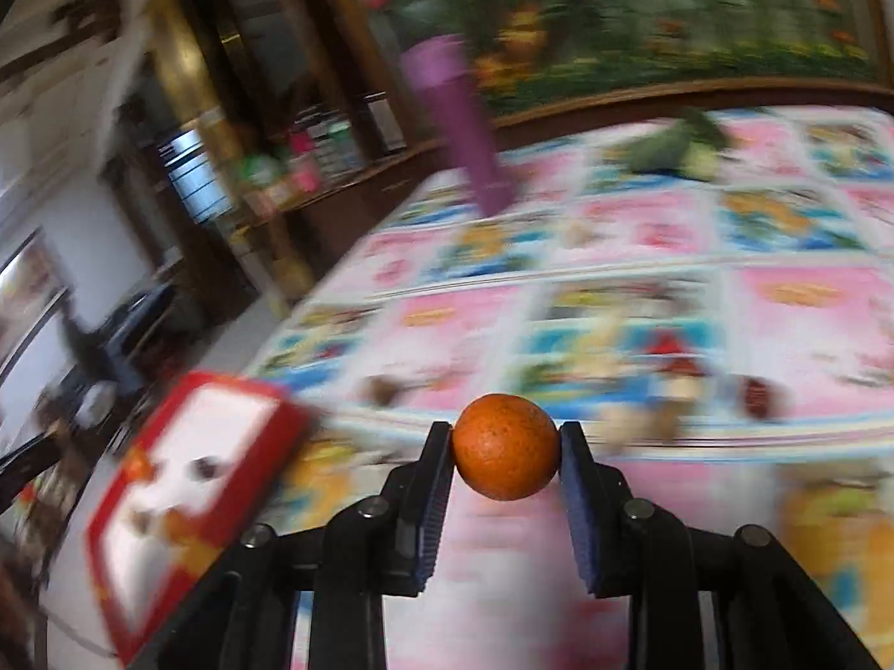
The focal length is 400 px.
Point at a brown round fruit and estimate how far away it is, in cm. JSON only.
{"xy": [506, 441], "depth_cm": 10.4}
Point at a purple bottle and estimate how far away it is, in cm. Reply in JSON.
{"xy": [437, 72], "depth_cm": 34.5}
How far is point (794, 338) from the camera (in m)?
0.180
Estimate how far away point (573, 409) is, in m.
0.205
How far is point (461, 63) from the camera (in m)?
0.348
